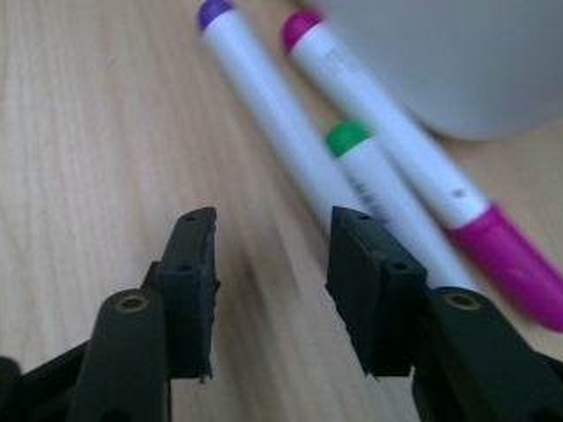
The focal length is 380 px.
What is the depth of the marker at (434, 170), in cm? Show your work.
Real size ≈ 1.4 cm
Edges: (416, 188), (448, 158)
Size in the image = √((448 − 416)² + (188 − 158)²) = 44 px
Distance from the camera = focal length × real size / size in the image = 380 × 1.4 / 44 = 12.1 cm
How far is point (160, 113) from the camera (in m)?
0.128
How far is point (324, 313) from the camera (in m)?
0.121
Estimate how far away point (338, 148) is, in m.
0.122
